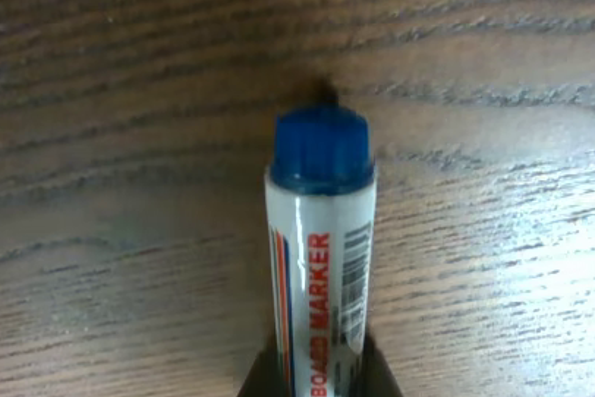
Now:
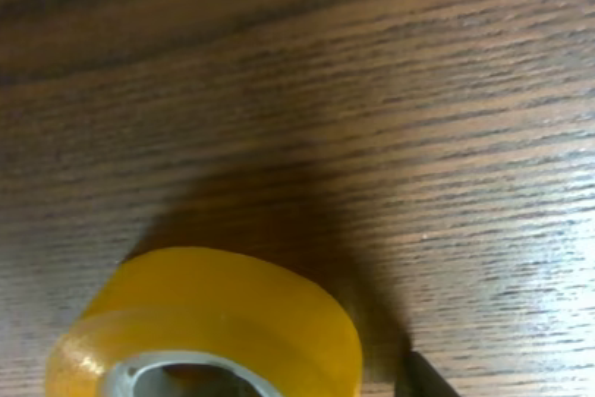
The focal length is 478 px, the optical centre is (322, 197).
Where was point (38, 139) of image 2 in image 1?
out of view
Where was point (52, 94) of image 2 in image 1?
out of view
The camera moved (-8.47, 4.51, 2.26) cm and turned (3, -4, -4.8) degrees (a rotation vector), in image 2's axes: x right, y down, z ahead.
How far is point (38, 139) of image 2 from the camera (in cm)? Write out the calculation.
In image 1: out of view, so can't triangulate
Estimated depth ≈ 8.7 cm
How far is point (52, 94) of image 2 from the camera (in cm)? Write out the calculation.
In image 1: out of view, so can't triangulate
Estimated depth ≈ 8.3 cm
